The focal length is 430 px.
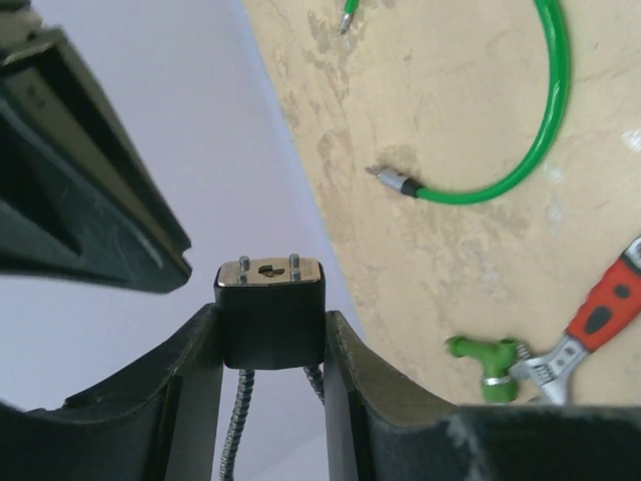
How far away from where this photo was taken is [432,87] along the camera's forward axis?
0.45m

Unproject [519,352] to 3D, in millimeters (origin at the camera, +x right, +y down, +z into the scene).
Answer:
(218, 123, 482)

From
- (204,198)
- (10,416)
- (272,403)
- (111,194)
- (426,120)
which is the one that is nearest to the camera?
(10,416)

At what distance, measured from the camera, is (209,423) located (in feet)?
0.36

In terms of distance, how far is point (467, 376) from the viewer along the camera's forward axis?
1.942ft

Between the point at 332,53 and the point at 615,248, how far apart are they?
40.0 cm

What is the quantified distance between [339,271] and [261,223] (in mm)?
170

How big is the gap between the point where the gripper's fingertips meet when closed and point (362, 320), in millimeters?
674

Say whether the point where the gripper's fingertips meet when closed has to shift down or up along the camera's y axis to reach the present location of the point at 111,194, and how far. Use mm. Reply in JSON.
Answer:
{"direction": "up", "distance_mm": 38}

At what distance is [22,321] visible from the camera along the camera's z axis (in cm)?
60.0

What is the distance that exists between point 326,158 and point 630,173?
432 millimetres

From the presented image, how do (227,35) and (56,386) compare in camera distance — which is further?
(227,35)

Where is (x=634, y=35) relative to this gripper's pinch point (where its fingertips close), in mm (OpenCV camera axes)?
(222, -161, 146)

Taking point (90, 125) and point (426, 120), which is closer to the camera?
point (90, 125)

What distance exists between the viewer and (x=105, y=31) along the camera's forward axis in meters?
0.66

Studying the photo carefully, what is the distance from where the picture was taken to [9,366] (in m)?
0.59

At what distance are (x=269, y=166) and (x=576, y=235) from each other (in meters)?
0.53

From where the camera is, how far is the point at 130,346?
2.198ft

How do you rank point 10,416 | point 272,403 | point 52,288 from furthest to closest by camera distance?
point 272,403
point 52,288
point 10,416

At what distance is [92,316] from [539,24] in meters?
0.67

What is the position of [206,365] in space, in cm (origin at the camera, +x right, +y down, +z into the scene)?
(-2.8, 3.1, 10.5)

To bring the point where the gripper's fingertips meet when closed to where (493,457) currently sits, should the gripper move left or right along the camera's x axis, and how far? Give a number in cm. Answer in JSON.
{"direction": "right", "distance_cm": 2.8}

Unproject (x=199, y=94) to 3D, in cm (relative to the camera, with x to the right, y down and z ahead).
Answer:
(-20.8, -25.1, 73.1)

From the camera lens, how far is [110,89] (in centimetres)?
66.6

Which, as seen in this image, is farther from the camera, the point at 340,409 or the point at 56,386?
the point at 56,386

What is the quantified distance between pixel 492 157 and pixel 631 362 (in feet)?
0.71

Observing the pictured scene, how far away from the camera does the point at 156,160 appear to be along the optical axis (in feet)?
2.28
